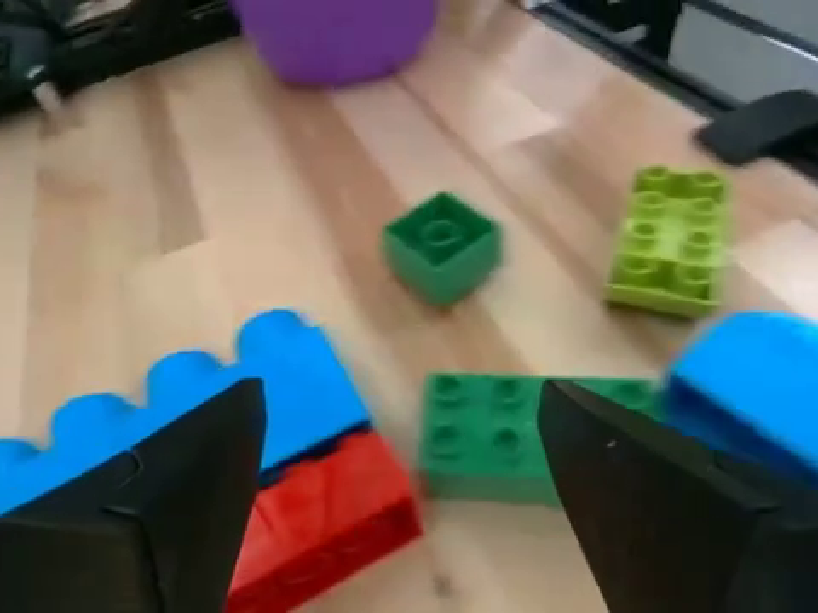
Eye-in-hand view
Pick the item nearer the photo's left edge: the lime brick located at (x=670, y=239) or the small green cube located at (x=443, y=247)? the small green cube
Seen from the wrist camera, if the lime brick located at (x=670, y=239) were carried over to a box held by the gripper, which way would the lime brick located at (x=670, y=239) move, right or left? left
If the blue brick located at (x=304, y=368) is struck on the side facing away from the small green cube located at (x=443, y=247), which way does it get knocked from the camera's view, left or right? right
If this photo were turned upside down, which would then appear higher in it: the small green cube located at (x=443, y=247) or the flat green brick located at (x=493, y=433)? the flat green brick
